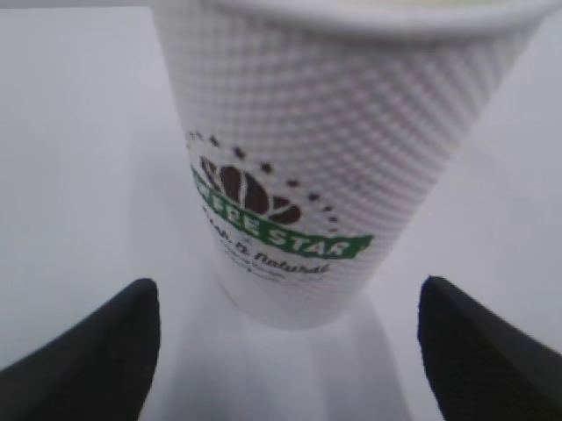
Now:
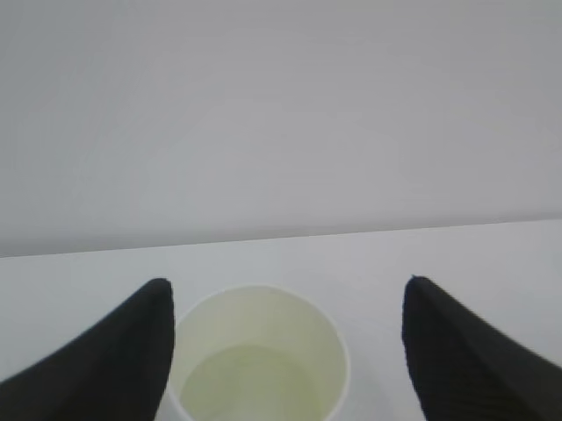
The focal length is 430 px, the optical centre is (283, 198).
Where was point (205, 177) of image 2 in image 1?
out of view
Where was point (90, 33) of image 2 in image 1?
out of view
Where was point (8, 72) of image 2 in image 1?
out of view
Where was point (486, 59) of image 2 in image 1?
out of view
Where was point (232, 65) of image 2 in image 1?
out of view
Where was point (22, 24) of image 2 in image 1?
out of view
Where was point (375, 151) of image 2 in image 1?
out of view
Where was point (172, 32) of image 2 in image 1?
out of view
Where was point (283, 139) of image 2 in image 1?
out of view
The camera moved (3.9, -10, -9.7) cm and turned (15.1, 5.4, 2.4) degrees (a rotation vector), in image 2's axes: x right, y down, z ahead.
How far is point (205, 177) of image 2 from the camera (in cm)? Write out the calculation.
Same point in image 1: out of view, so can't triangulate
Estimated depth ≈ 45.7 cm
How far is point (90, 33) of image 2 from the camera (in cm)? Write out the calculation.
Same point in image 1: out of view, so can't triangulate
Estimated depth ≈ 35.6 cm
